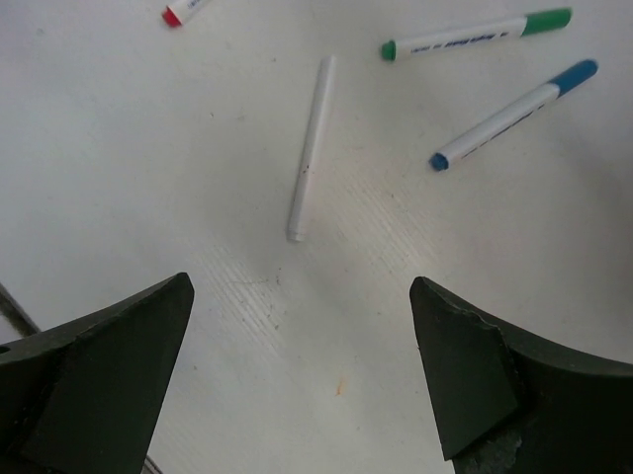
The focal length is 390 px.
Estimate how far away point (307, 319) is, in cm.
27.2
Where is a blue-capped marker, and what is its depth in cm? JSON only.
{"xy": [467, 143], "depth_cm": 25.9}
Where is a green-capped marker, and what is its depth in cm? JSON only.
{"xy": [548, 20], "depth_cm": 25.0}
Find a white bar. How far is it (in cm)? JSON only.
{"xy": [323, 91], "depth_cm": 25.7}
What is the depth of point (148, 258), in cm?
26.7
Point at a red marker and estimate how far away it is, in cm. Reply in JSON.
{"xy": [183, 14], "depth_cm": 24.8}
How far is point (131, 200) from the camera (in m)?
0.263
